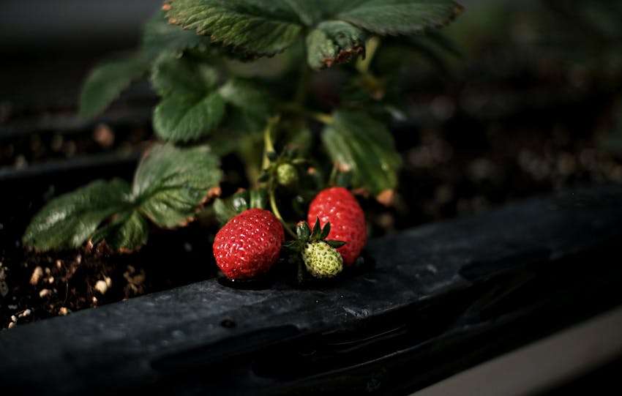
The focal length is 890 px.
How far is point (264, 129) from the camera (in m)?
0.482
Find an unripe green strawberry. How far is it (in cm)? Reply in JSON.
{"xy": [322, 260], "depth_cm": 39.0}
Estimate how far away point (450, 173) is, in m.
0.621
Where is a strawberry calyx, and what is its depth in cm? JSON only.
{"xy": [305, 244], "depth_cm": 39.8}
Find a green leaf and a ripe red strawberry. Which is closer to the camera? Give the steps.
Green leaf: at (203, 101), depth ≈ 47.0 cm
Ripe red strawberry: at (341, 220), depth ≈ 40.5 cm
Depths: 40.5 < 47.0
Closer: ripe red strawberry
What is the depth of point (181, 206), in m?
0.432
